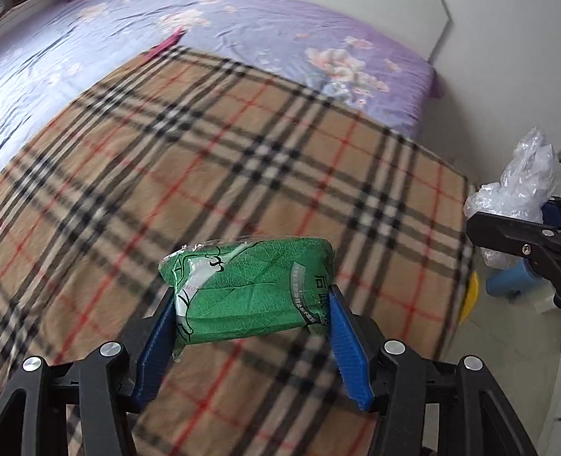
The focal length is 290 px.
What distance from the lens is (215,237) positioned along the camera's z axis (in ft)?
0.55

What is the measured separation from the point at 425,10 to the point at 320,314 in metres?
1.06

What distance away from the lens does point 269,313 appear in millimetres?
100

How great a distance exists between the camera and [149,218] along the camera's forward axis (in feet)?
0.55

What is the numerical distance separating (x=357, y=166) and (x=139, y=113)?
0.19 m

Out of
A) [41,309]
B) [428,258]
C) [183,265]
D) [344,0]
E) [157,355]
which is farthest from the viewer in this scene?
[344,0]

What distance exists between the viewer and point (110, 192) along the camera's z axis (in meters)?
0.17

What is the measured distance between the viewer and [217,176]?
0.19 m

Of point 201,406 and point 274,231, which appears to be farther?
point 274,231

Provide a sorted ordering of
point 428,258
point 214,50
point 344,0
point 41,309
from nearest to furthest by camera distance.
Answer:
point 41,309
point 428,258
point 214,50
point 344,0

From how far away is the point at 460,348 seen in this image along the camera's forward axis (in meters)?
0.90

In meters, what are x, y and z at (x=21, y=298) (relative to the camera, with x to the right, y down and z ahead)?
(-0.173, 0.050, 0.128)

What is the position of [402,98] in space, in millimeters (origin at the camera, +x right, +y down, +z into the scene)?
(338, -345, 666)

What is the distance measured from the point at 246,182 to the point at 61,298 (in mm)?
145

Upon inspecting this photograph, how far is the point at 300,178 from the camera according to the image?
0.19m

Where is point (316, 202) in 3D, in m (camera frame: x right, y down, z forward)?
(0.024, -0.017, 0.186)

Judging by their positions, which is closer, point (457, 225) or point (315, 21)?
point (457, 225)

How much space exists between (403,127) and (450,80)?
1.657 feet

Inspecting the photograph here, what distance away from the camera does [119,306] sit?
140 millimetres

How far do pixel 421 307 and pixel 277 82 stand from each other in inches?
8.66

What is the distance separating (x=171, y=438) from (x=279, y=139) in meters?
0.21

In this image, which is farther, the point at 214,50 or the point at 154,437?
the point at 214,50

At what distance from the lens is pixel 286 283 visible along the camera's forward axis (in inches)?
4.21
